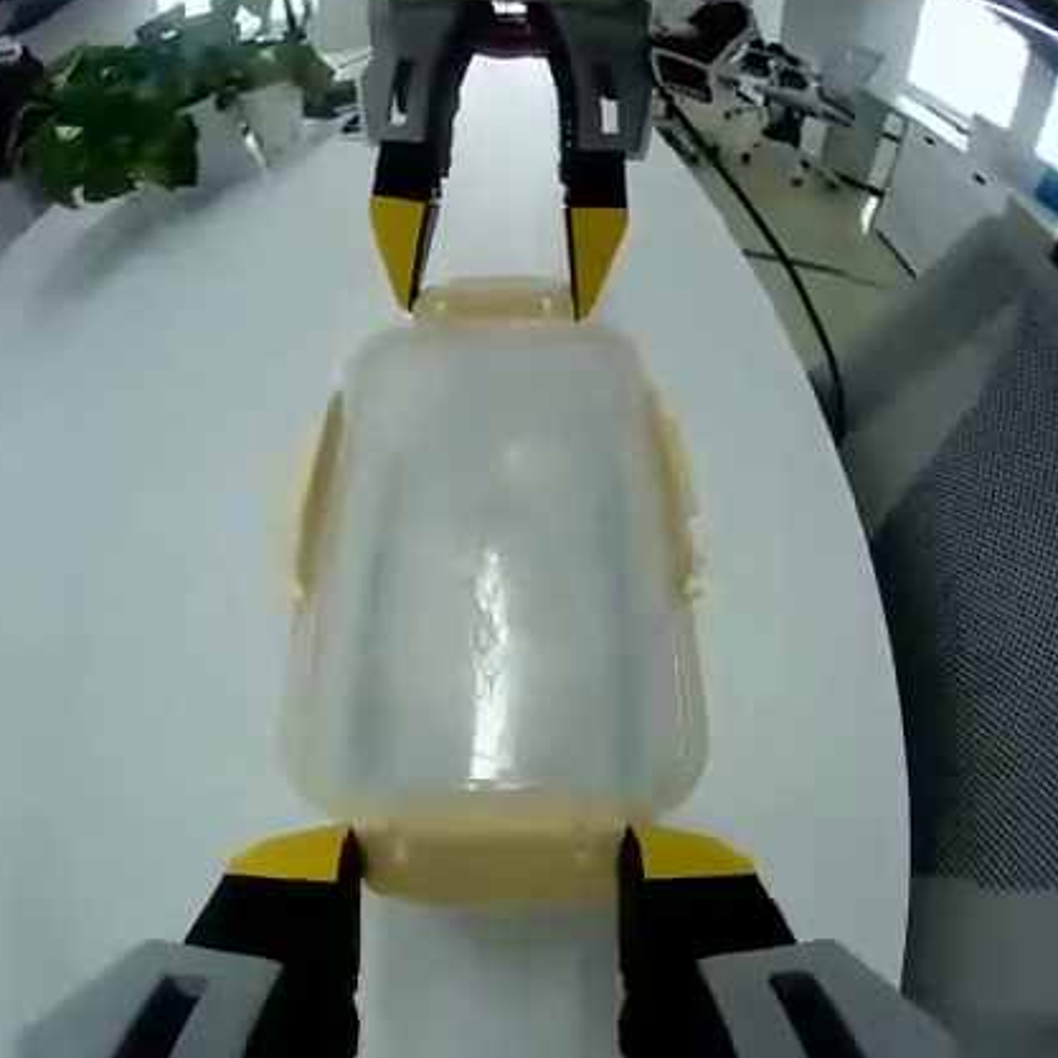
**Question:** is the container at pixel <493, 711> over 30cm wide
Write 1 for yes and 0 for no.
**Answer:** 0

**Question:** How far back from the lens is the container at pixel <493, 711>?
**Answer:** around 17.8cm

